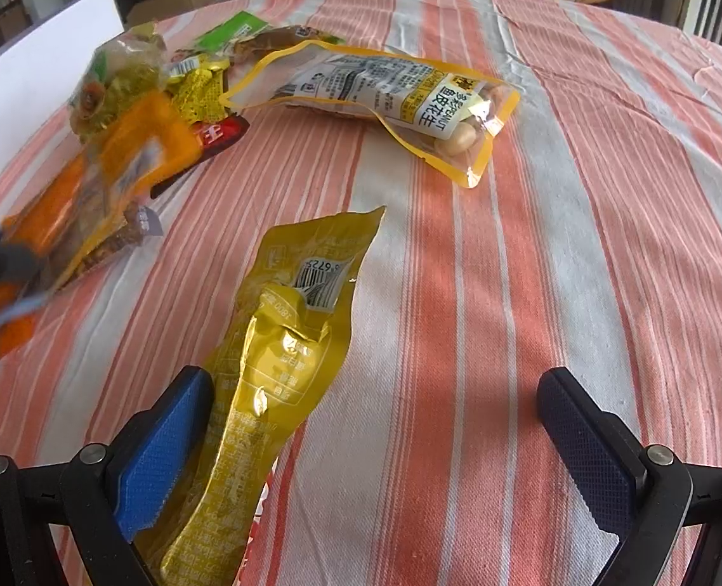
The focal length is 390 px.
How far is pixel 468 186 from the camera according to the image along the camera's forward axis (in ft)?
0.513

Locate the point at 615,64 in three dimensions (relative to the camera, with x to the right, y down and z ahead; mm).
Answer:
(213, -186, 234)

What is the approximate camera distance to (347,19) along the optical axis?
303 mm

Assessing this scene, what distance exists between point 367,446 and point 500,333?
5.7 centimetres

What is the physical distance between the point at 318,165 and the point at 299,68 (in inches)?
3.32

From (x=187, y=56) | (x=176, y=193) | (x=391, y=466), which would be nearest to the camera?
(x=391, y=466)

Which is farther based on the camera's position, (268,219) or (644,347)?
(268,219)

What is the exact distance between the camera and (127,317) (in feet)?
0.478

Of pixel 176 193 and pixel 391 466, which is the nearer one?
pixel 391 466

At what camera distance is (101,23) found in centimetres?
32.6

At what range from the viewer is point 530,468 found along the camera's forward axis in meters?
0.101

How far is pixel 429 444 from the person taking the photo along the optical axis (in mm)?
110

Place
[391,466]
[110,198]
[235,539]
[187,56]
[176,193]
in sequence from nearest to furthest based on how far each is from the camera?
[235,539] < [391,466] < [110,198] < [176,193] < [187,56]

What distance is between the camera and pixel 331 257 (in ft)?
0.383

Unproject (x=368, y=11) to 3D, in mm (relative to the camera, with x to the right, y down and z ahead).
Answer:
(6, -273, 312)

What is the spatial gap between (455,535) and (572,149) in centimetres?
18.5

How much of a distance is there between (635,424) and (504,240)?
86 millimetres

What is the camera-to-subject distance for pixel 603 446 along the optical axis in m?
0.070

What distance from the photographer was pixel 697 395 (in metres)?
0.100

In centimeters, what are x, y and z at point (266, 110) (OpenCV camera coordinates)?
(-6.0, -11.3, 22.1)

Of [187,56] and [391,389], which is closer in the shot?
[391,389]

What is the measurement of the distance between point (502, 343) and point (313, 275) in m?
0.065
